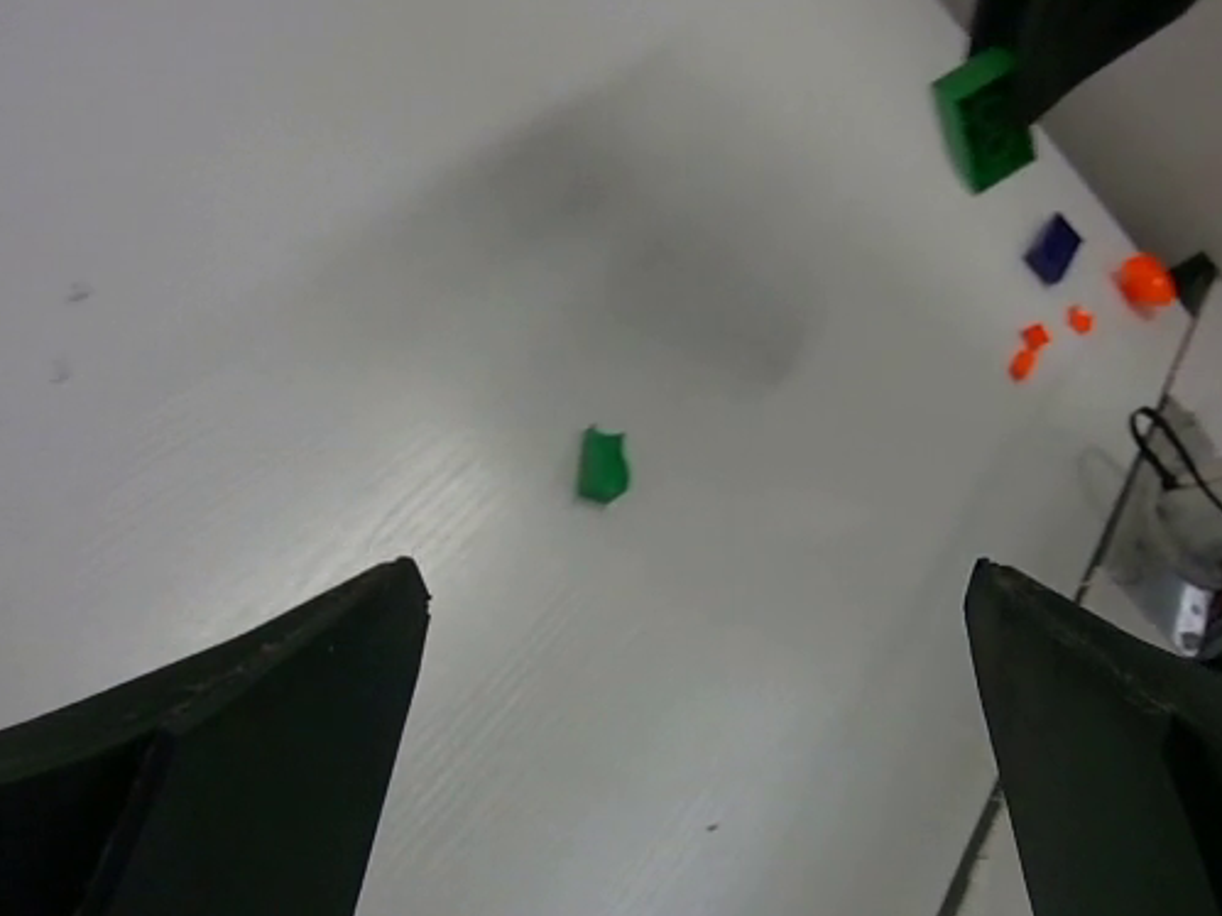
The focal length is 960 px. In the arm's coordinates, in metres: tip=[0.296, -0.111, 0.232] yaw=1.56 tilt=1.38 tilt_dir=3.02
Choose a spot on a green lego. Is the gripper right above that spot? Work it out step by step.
Green lego: pixel (988, 148)
Where the gripper would land: (374, 797)
Offset right in the picture ≈ 0.172 m
Offset up in the picture ≈ 0.246 m
Picture right, in the arm's axes = (cos(yaw), sin(yaw)) = (cos(1.56), sin(1.56)) = (0.011, 1.000)
Picture up, in the arm's axes = (-sin(yaw), cos(yaw)) = (-1.000, 0.011)
Move = offset right · picture right + offset up · picture up = 0.172 · (0.011, 1.000) + 0.246 · (-1.000, 0.011) = (-0.244, 0.175) m
Goal = tip + move = (0.296, -0.111) + (-0.244, 0.175) = (0.052, 0.064) m
Length of the move = √((-0.244)² + 0.175²) = 0.300 m
Lined up (within 0.02 m)? 0.300 ≥ 0.02, so no
